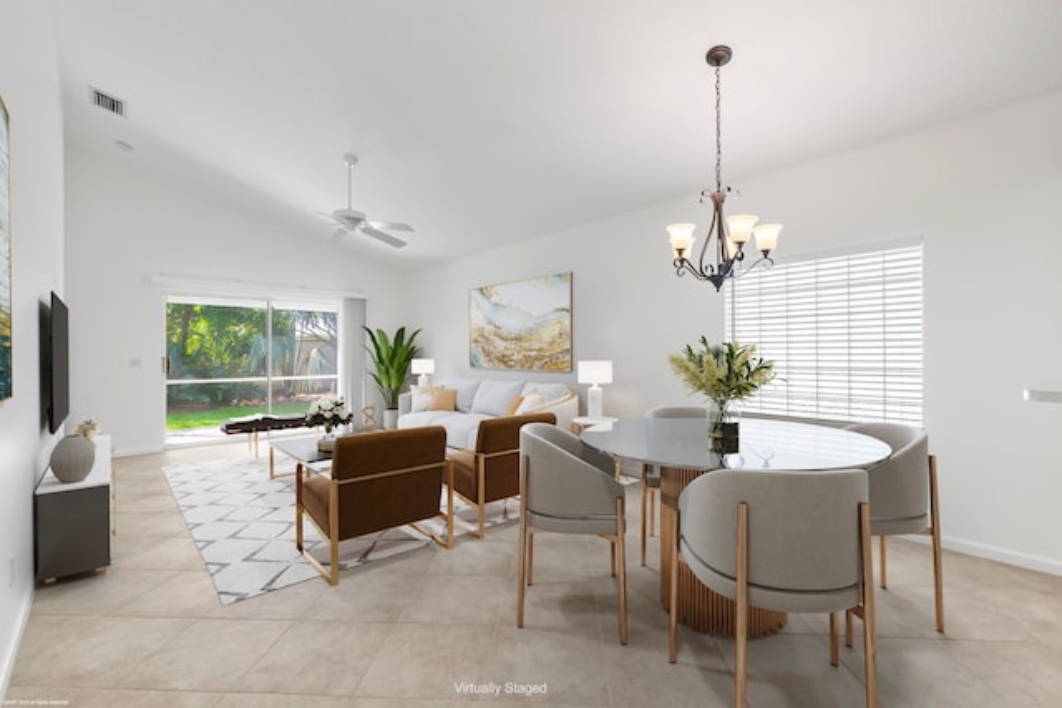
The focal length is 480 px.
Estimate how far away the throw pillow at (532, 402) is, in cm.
493.2
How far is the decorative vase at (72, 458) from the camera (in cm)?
260.9
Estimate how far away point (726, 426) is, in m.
2.08
